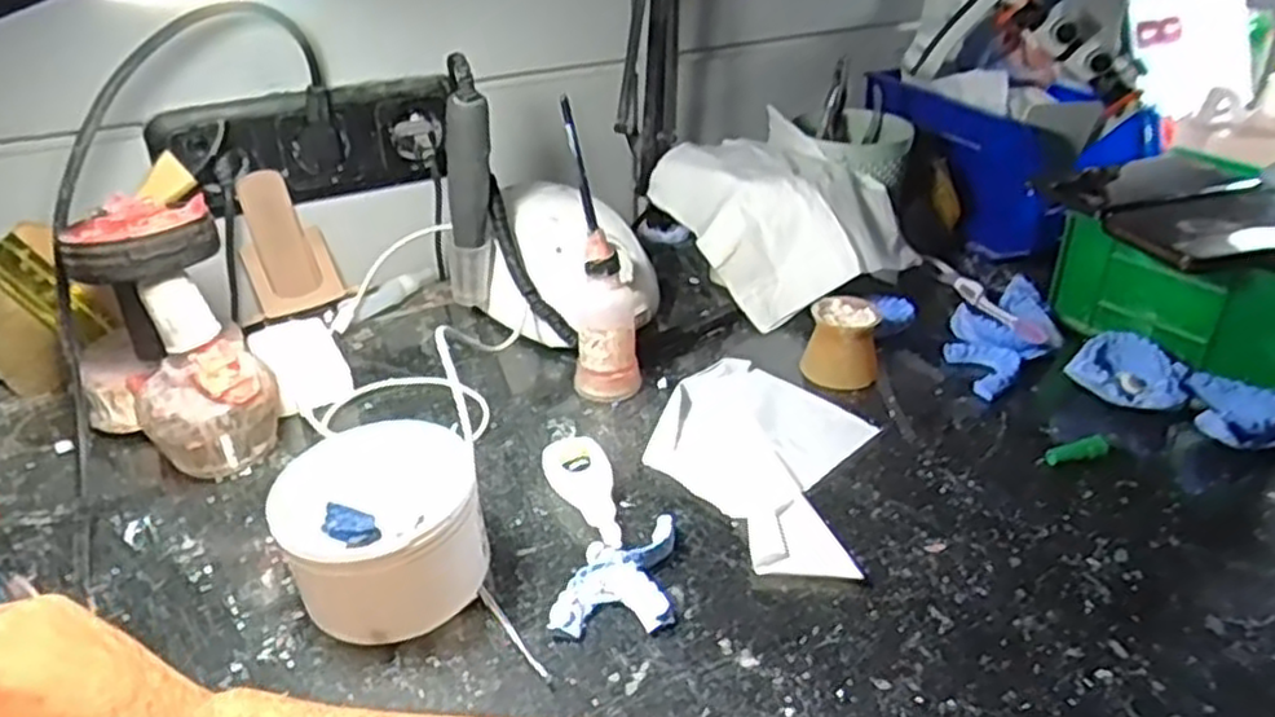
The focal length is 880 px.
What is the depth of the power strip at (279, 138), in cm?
64.8
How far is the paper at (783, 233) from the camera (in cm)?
69.4
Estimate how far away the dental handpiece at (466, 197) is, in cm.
59.5
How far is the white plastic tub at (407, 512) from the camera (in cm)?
42.8
